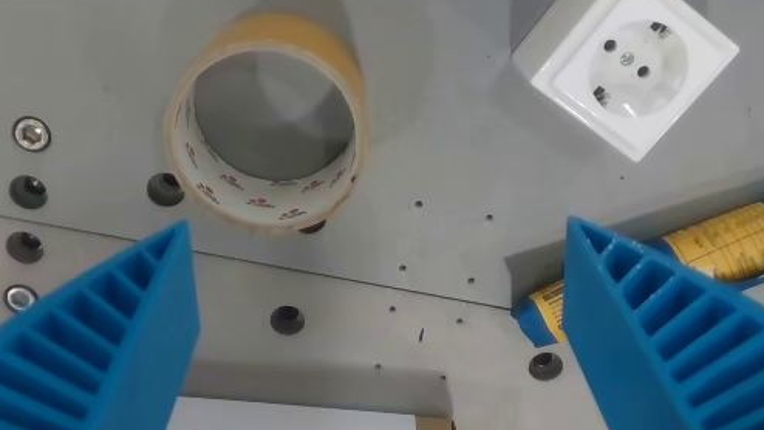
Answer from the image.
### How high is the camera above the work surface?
around 0.422 m

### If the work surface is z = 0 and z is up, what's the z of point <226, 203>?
around 0.045 m

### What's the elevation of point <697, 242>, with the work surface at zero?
around 0.022 m

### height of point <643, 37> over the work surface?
around 0.035 m

